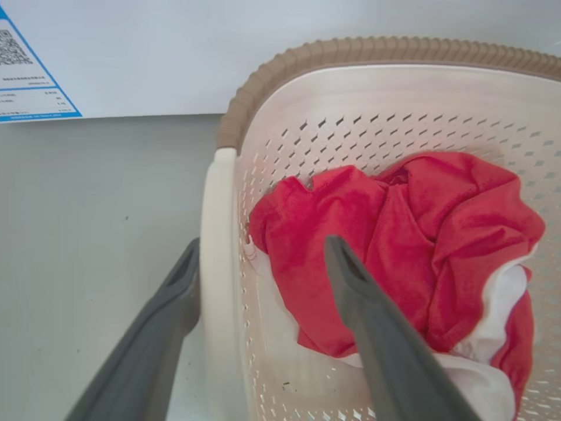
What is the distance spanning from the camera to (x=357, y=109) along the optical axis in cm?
18.1

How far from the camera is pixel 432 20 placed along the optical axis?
18.4 centimetres

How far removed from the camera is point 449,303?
19.6cm

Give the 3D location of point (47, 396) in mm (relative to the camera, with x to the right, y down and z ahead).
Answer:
(-174, 139, 195)

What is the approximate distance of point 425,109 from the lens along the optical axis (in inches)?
7.60

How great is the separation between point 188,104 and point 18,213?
0.545 ft

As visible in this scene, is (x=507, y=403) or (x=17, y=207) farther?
(x=17, y=207)

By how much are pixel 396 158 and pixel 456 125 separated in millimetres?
46

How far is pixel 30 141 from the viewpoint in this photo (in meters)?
0.241

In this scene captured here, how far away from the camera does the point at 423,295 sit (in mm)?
206

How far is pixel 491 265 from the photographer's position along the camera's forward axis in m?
0.184

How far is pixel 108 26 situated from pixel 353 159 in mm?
179

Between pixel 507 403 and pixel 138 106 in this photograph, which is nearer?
pixel 507 403

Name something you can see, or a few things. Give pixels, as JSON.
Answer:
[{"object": "white appliance", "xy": [162, 58]}]

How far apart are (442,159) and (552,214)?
11.2cm

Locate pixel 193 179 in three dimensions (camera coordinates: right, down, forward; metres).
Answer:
(-0.080, -0.029, 0.262)

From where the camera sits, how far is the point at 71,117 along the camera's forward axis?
225 millimetres
